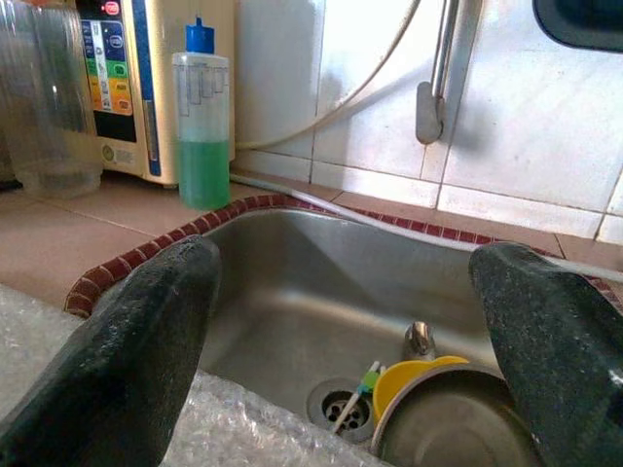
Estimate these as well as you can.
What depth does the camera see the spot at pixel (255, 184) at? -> 56.0 cm
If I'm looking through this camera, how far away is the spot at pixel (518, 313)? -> 8.0 cm
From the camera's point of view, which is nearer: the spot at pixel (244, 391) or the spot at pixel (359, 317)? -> the spot at pixel (244, 391)
